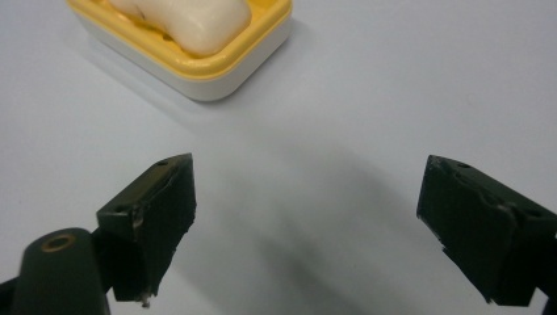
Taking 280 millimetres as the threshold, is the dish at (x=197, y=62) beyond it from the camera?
No.
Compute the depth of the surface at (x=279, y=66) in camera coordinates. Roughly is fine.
Approximately 199 millimetres.
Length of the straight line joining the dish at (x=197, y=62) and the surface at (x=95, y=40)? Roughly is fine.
Approximately 110 millimetres.
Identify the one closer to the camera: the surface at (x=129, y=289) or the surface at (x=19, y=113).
The surface at (x=129, y=289).
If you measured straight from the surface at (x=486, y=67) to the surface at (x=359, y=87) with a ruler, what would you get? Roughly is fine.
Approximately 99 millimetres.
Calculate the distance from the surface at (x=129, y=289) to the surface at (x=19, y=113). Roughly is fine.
Approximately 175 millimetres.
